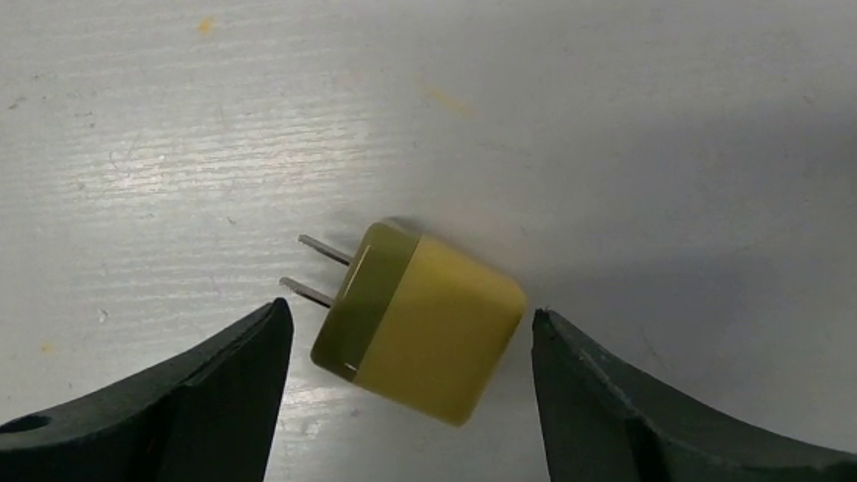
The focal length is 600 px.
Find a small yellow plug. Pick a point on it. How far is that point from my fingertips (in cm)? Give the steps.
Where the fingertips would meet: pixel (410, 320), depth ~ 14.9 cm
Small yellow plug: pixel (421, 322), depth ~ 15.1 cm
Ahead = object depth - fingertip depth = 15.1 - 14.9 = 0.2 cm
Right of the fingertips ~ 0.3 cm
Down from the fingertips ~ 0.1 cm
Straight-line distance = sqrt(ahead**2 + right**2 + down**2) = sqrt(0.2**2 + 0.3**2 + 0.1**2) = 0.4 cm
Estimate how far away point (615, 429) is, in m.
0.082
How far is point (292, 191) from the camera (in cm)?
17.4
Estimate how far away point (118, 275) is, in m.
0.180
